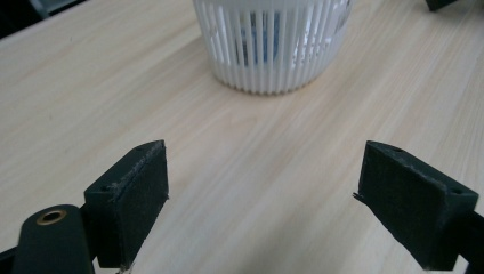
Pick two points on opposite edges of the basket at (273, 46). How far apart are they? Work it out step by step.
True size ≈ 11.3 cm
Edges: (207, 47), (337, 47)
Size in pixels = 337 - 207 = 130 px
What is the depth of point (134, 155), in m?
0.08
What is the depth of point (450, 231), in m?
0.07
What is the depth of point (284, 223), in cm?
16.3
